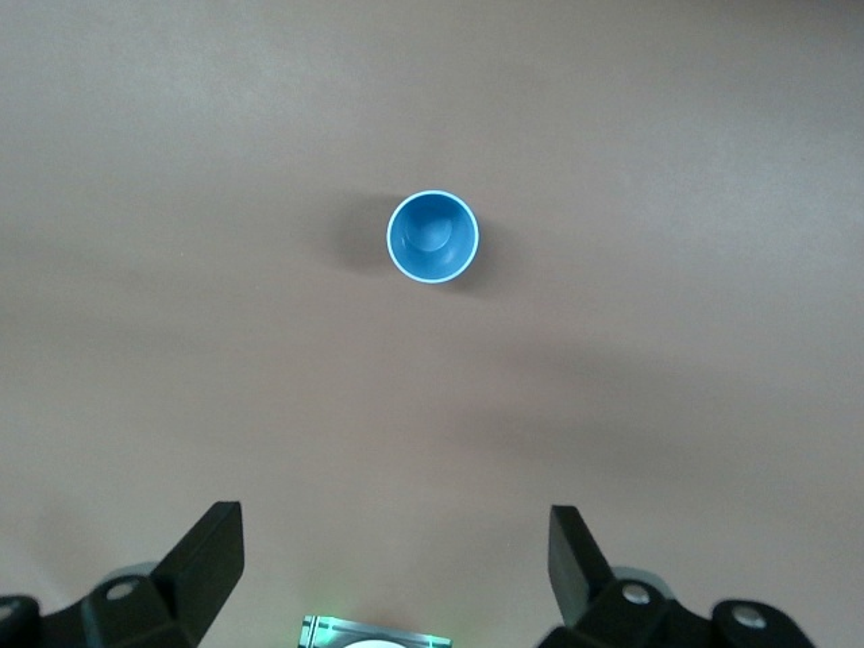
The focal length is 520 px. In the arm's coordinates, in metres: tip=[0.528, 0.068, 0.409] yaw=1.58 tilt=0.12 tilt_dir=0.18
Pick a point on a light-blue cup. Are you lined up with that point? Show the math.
Light-blue cup: pixel (434, 232)
Going straight down, the gripper lands at: (413, 295)
Offset right in the picture ≈ 0.023 m
Offset up in the picture ≈ 0.066 m
Picture right, in the arm's axes = (cos(yaw), sin(yaw)) = (cos(1.58), sin(1.58)) = (-0.009, 1.000)
Picture up, in the arm's axes = (-sin(yaw), cos(yaw)) = (-1.000, -0.009)
Move = offset right · picture right + offset up · picture up = 0.023 · (-0.009, 1.000) + 0.066 · (-1.000, -0.009) = (-0.066, 0.022) m
Goal = tip + move = (0.528, 0.068) + (-0.066, 0.022) = (0.462, 0.090) m
Distance to move = √((-0.066)² + 0.022²) = 0.070 m
Lined up (within 0.02 m)? 0.070 ≥ 0.02, so no
